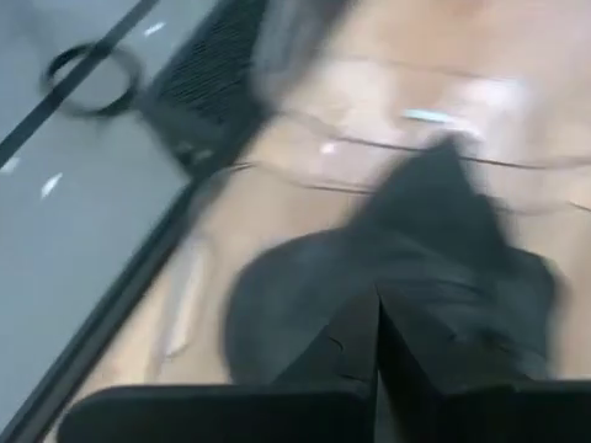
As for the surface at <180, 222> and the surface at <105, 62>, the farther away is the surface at <105, 62>.
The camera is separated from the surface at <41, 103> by 1505 mm.
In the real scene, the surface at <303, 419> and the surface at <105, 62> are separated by 1772 mm, point to point.
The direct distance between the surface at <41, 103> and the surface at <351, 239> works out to 1587 mm.
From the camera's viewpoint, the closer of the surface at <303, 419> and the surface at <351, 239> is the surface at <303, 419>.
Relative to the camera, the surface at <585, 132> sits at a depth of 352 mm.
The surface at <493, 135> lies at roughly 359 mm from the camera.
